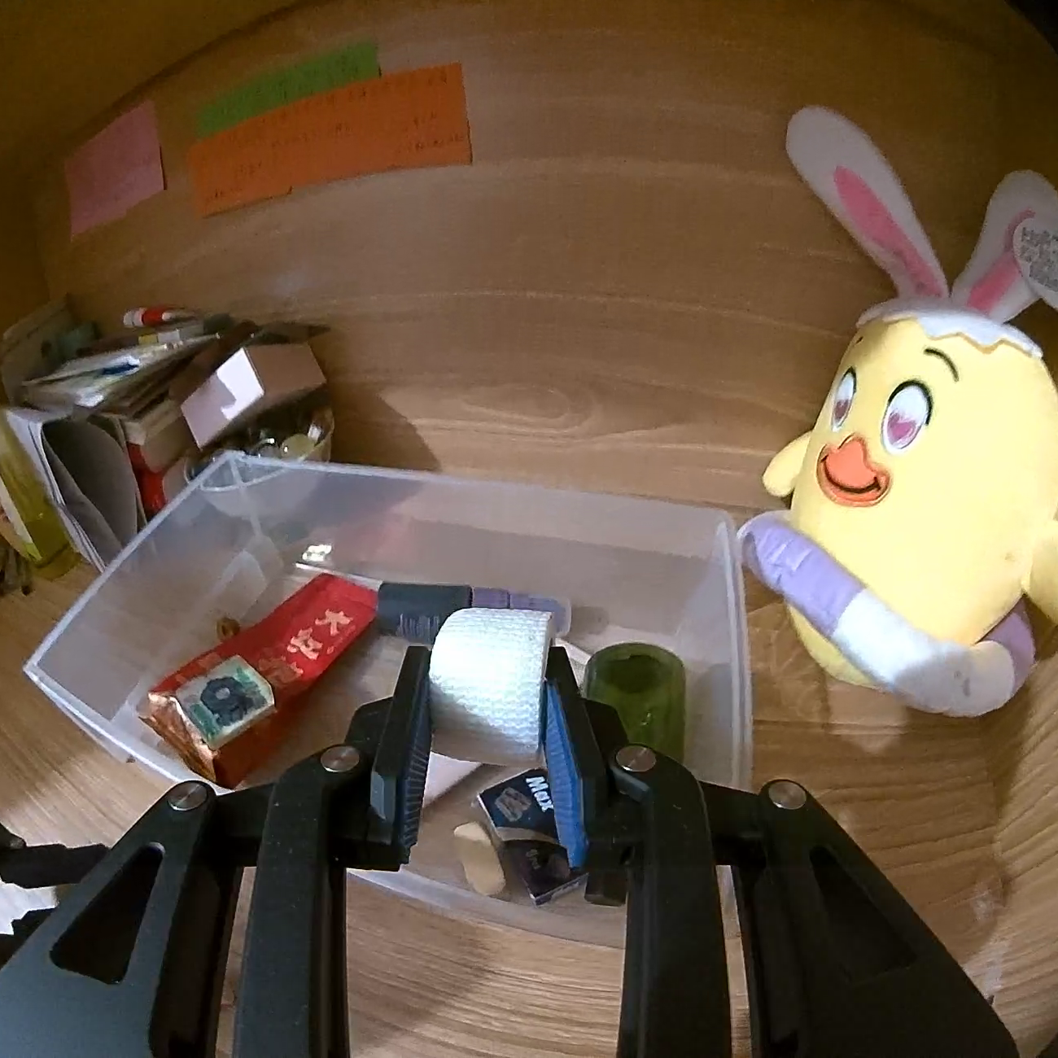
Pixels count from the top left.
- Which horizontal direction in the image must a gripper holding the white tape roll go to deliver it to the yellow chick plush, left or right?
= right
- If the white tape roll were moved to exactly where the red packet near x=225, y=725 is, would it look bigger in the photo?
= no
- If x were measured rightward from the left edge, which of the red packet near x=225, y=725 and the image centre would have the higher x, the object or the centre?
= the centre
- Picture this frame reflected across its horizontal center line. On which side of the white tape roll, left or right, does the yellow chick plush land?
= right
